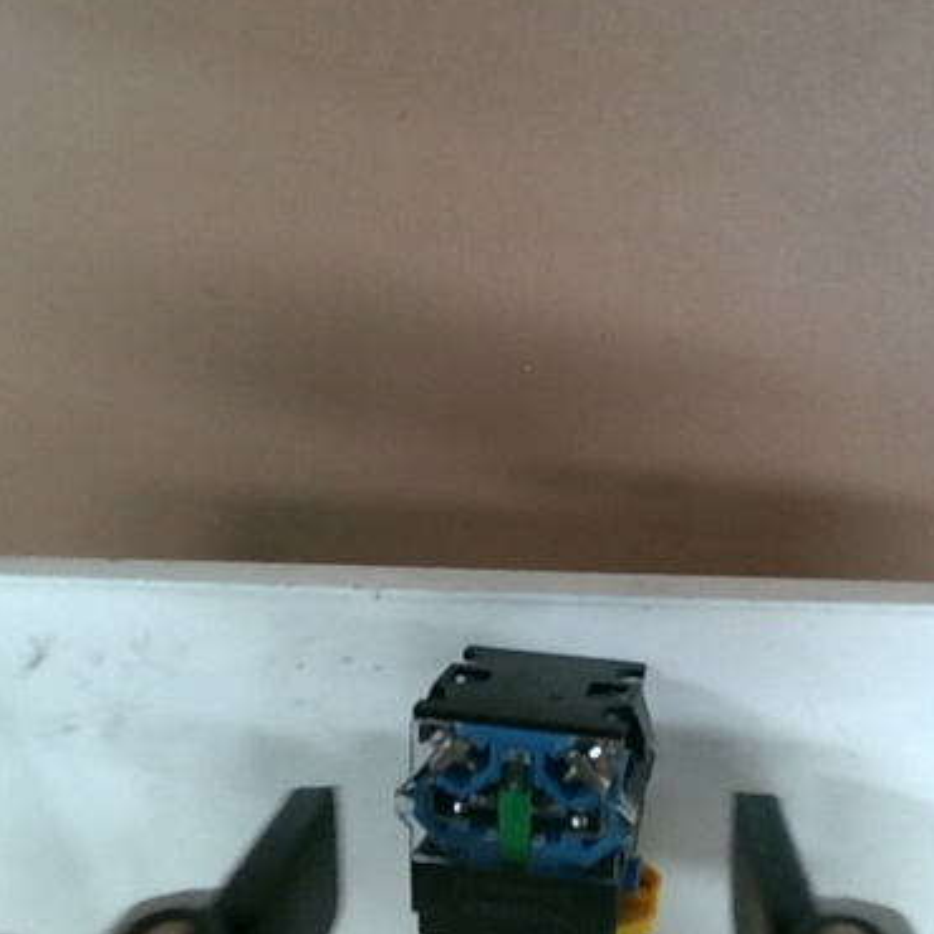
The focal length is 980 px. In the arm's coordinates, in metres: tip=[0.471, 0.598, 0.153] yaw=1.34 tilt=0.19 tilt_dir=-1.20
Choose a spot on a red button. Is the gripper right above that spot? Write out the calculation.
Red button: at (526, 844)
Going straight down, the gripper lands at: (540, 834)
Gap right in the image ≈ 0.000 m
Gap up in the image ≈ 0.007 m
Image right, in the arm's axes = (cos(yaw), sin(yaw)) = (cos(1.34), sin(1.34)) = (0.229, 0.973)
Image up, in the arm's axes = (-sin(yaw), cos(yaw)) = (-0.973, 0.229)
Move = gap right * image right + gap up * image up = 0.000 * (0.229, 0.973) + 0.007 * (-0.973, 0.229) = (-0.007, 0.002) m
Goal = tip + move = (0.471, 0.598) + (-0.007, 0.002) = (0.464, 0.600) m
Distance to move = sqrt((-0.007)^2 + 0.002^2) = 0.007 m
Lined up (within 0.02 m)? 0.007 < 0.02, so yes
